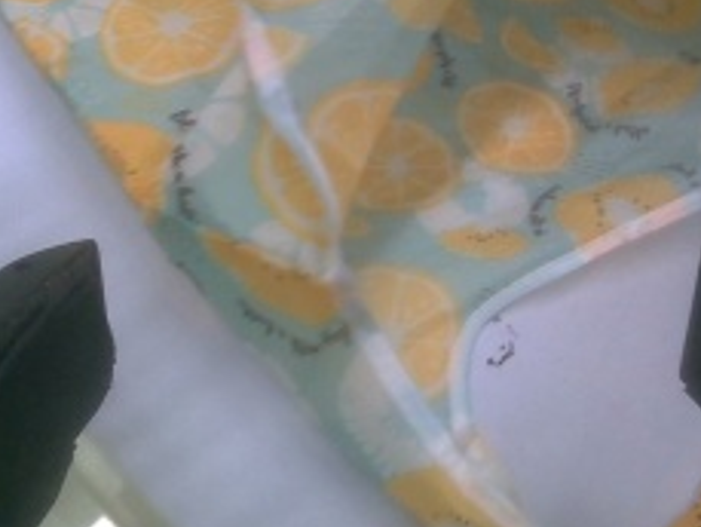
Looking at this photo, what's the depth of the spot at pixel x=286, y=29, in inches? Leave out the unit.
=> 7
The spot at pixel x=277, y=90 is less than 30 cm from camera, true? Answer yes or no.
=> yes
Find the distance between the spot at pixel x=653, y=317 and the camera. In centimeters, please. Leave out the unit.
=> 26
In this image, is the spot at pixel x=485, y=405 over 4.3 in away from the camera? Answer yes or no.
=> yes
